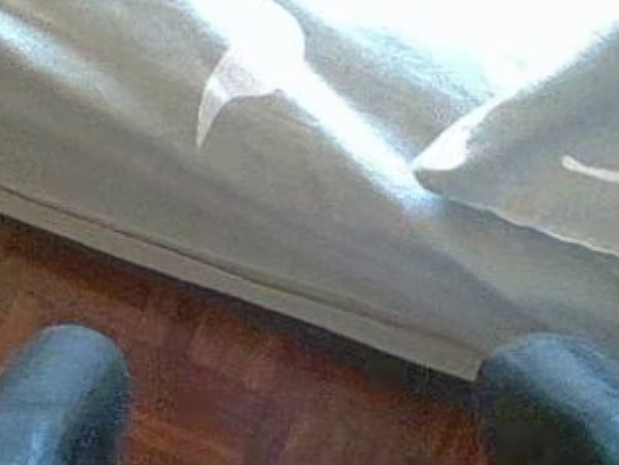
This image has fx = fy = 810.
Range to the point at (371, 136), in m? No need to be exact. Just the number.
0.27

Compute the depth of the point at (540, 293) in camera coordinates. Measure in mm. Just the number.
290

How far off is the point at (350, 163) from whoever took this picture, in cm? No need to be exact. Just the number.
27

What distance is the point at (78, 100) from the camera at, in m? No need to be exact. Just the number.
0.29

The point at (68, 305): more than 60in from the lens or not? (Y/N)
N

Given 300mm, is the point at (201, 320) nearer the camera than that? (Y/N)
N

